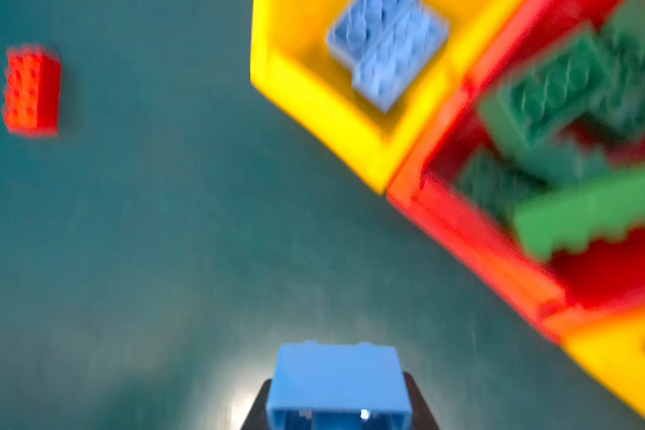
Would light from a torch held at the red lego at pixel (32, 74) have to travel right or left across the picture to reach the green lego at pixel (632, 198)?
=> Right
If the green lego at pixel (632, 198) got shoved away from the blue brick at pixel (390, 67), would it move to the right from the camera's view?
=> Yes
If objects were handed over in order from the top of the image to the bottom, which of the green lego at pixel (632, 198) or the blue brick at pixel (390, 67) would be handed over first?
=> The blue brick
